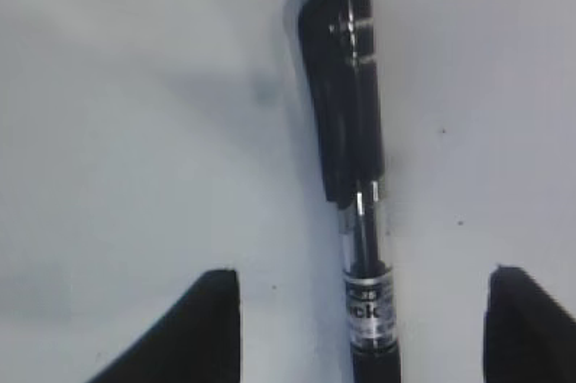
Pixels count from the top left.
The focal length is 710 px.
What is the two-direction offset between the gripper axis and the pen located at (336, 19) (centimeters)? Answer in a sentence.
To center the pen located at (336, 19) on the tool axis, the gripper moves 1 centimeter left and 4 centimeters up.
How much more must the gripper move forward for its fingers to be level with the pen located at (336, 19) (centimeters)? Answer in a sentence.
For the fingertips to be even with the pen located at (336, 19), the arm must advance 4 centimeters.
